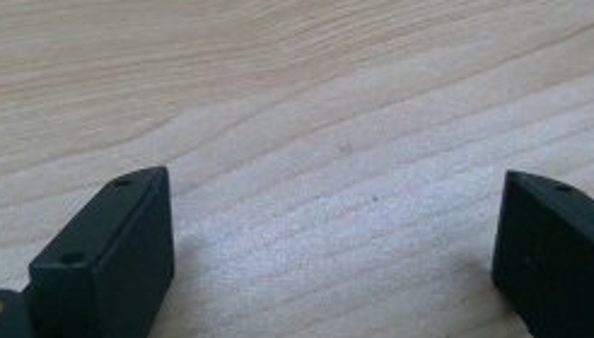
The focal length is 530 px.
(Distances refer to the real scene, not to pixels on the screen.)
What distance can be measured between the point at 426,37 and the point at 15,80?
0.351ft

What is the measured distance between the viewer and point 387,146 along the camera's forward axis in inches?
4.89

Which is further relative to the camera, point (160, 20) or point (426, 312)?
point (160, 20)

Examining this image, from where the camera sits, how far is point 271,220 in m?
0.11

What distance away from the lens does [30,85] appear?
0.426ft

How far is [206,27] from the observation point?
0.14m

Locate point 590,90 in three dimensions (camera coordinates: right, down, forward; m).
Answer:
(0.074, -0.020, 0.134)

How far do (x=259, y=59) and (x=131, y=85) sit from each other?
33mm

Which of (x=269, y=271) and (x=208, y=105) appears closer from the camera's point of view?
(x=269, y=271)

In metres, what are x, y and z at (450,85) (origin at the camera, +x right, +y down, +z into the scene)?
(0.039, -0.021, 0.134)

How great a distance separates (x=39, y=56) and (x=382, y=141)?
90mm

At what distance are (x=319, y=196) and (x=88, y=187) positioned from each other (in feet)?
0.17

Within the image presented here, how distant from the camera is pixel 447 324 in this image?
104mm

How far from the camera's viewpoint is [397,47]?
0.14m

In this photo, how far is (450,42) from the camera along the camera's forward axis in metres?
0.14

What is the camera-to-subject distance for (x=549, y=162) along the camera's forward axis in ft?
0.40
